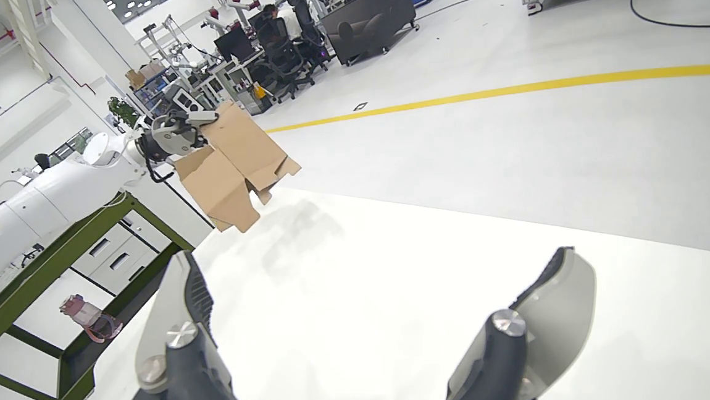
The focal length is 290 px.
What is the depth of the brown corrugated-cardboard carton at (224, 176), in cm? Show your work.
Real size: about 15.7 cm
Endpoints: (198, 203), (267, 134)
Size in the image = sqrt((267 - 198)^2 + (203 - 134)^2) = 98 px
Depth = focal length * real size / size in the image = 290 * 15.7 / 98 = 46.5 cm
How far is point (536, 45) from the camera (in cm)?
195.9
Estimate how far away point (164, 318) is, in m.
0.085
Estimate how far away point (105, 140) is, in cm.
51.0
